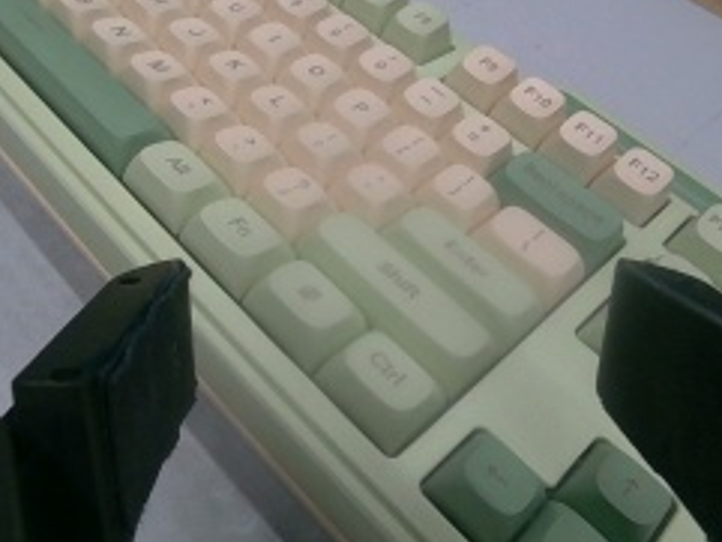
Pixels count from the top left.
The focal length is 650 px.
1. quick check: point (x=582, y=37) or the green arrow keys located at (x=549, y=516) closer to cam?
green arrow keys located at (x=549, y=516)
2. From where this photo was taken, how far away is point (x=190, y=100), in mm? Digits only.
171
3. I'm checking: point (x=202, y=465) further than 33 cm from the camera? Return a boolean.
False
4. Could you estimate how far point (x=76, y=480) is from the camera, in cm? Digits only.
6.7
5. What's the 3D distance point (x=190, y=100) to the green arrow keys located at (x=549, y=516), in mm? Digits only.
131
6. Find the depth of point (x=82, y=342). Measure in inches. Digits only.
2.8
